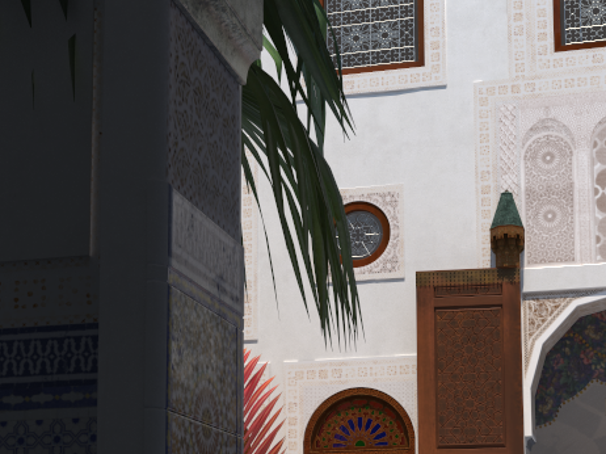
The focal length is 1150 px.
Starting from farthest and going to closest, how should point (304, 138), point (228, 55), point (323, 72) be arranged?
point (323, 72) → point (304, 138) → point (228, 55)

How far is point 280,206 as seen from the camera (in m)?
1.94

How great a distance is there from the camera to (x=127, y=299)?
147cm

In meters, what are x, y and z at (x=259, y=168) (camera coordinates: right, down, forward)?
(-0.25, -0.33, 7.00)

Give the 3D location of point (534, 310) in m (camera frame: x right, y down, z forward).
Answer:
(1.27, 0.45, 6.27)

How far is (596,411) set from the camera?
8246mm

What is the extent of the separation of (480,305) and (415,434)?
2.62 feet

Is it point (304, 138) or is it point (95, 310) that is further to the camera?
point (304, 138)

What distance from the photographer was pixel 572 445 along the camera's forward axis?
8.21 metres

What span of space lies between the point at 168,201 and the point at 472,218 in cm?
515

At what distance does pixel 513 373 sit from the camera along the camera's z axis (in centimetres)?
613

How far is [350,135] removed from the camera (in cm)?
689

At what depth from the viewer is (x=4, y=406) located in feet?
5.89

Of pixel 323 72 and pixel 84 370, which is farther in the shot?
pixel 323 72

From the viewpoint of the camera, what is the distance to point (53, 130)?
6.24 ft

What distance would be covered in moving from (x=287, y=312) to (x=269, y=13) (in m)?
4.57

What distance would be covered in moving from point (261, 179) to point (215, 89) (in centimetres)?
524

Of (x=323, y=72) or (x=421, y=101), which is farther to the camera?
(x=421, y=101)

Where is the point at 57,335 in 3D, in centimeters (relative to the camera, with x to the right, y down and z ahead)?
(-38, 17, 181)

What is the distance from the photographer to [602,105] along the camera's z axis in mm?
6509

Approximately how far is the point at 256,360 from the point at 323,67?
3.76 m

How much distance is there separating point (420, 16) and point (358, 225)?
252cm

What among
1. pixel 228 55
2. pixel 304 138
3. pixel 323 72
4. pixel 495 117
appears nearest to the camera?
pixel 228 55
